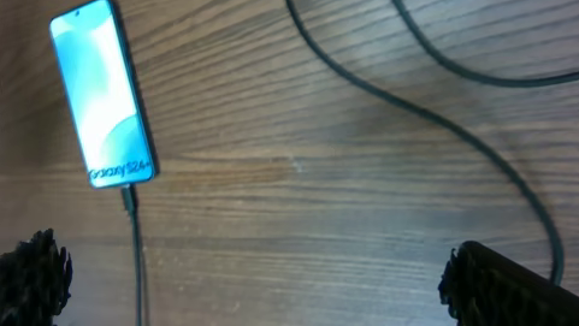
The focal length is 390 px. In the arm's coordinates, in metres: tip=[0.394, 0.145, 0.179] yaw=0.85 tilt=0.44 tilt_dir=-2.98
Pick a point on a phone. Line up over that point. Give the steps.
Phone: pixel (86, 33)
Spot straight below the gripper: (361, 130)
Offset right in the picture ≈ -0.232 m
Offset up in the picture ≈ 0.069 m
Picture right, in the arm's axes = (cos(yaw), sin(yaw)) = (cos(0.85), sin(0.85)) = (0.660, 0.751)
Picture up, in the arm's axes = (-sin(yaw), cos(yaw)) = (-0.751, 0.660)
Move = offset right × picture right + offset up × picture up = -0.232 × (0.660, 0.751) + 0.069 × (-0.751, 0.660) = (-0.205, -0.129) m
New position = tip + move = (0.394, 0.145) + (-0.205, -0.129) = (0.189, 0.016) m
Length of the move = √((-0.205)² + (-0.129)²) = 0.242 m
Already lined up (within 0.02 m)? 0.242 ≥ 0.02, so no
